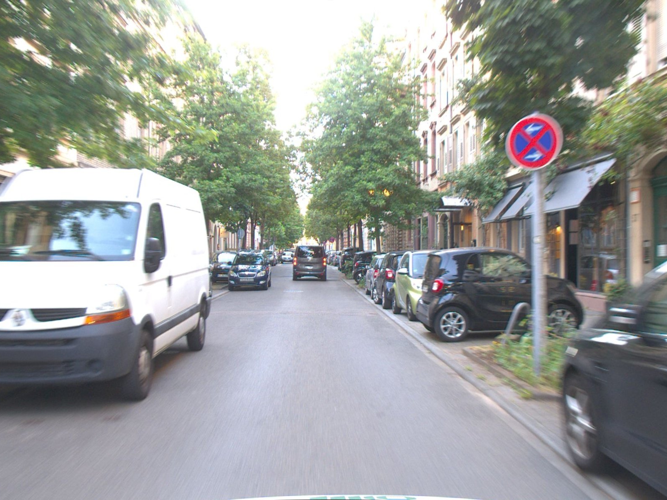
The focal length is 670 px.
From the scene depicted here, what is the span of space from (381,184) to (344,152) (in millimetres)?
2140

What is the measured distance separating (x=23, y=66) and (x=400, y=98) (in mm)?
21750

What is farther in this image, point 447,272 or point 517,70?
point 447,272

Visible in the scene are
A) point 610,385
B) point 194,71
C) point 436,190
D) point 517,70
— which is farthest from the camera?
point 436,190

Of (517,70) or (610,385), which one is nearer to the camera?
(610,385)

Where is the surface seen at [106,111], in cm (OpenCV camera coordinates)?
(-344, -200, 1016)

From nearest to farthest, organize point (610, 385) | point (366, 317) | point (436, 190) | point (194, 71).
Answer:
point (610, 385), point (194, 71), point (366, 317), point (436, 190)

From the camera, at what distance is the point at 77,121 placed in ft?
29.6

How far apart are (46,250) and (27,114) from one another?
208cm

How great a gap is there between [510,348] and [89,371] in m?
5.80

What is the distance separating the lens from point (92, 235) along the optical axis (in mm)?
8156

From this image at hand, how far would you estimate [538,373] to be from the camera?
785 centimetres

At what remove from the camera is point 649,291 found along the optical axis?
4.23 metres

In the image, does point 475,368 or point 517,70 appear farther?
point 475,368

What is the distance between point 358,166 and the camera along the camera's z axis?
2801 centimetres

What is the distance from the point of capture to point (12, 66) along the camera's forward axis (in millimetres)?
9639

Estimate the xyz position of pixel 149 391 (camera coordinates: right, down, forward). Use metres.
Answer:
(-1.89, 1.39, 6.94)

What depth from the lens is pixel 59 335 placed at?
20.1 ft

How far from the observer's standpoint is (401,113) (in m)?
27.0

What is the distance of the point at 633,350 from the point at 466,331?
24.2 ft

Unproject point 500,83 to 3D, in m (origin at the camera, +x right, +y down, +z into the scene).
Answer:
(2.17, -2.06, 8.73)

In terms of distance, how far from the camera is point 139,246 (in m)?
6.86

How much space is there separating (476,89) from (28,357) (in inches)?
237
